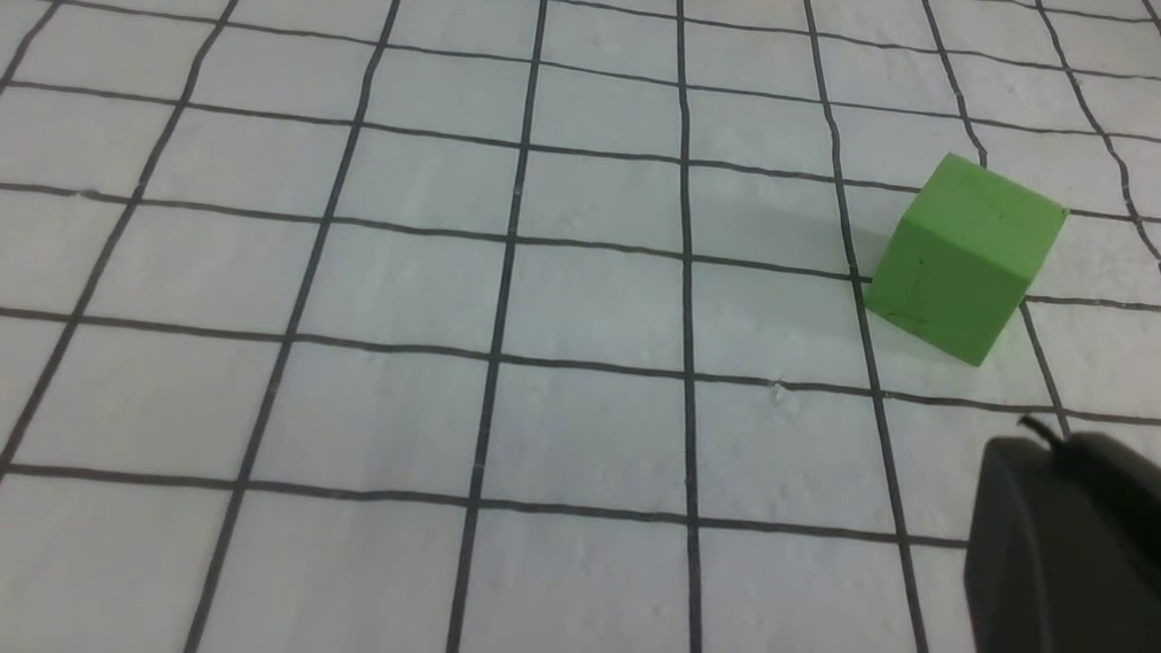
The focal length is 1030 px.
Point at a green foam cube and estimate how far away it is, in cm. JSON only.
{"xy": [966, 255], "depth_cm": 25.6}
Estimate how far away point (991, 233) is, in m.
0.260
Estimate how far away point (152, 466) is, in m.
0.220
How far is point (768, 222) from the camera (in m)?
0.301
